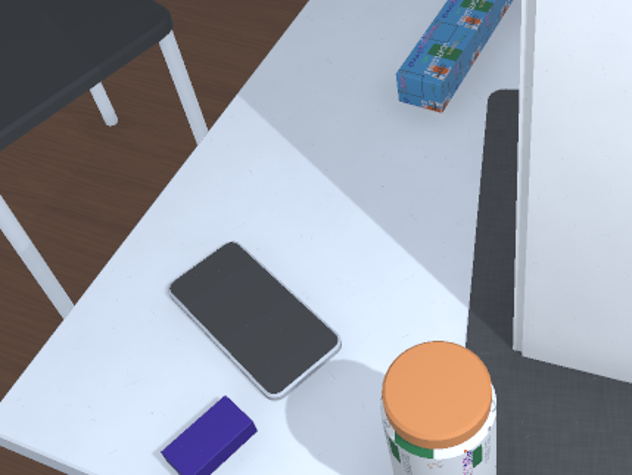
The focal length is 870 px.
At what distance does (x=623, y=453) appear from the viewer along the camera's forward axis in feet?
1.89

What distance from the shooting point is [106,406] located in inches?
26.49

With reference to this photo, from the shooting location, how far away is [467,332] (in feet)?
2.15

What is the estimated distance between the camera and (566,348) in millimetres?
605

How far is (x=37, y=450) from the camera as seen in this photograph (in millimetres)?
661

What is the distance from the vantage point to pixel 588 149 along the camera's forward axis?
17.60 inches

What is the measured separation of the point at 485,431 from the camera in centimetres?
48.6

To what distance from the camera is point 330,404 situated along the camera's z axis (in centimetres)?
64.1
